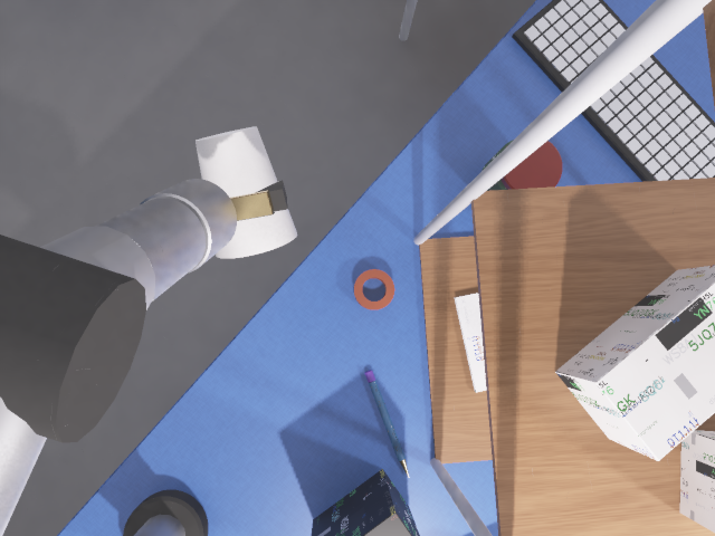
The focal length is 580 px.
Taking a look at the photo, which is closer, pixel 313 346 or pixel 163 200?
pixel 163 200

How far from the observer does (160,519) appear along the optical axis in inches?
27.44

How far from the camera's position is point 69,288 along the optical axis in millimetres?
235

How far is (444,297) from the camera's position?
0.776 m

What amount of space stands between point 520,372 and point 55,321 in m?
0.351

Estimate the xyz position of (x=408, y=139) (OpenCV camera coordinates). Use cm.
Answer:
(15.4, -39.0, 175.0)

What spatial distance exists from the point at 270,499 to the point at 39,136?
1.440 meters

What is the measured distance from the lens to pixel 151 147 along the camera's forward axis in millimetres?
1720

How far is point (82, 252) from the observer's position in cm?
27.9

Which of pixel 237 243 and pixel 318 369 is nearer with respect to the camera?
pixel 237 243

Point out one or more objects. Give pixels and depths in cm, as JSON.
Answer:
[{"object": "pen", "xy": [387, 420], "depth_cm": 75.7}, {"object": "keyboard", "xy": [636, 106], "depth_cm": 79.7}, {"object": "cup", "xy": [241, 175], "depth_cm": 49.2}]

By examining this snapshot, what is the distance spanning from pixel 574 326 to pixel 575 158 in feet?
1.352

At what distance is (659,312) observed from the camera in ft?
1.387

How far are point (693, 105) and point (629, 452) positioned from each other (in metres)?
0.560

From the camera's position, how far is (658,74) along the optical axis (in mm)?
802

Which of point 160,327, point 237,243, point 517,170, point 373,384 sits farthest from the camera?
point 160,327

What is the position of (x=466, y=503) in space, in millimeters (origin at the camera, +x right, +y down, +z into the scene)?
(110, 237, 583)

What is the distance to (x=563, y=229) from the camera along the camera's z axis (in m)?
0.476
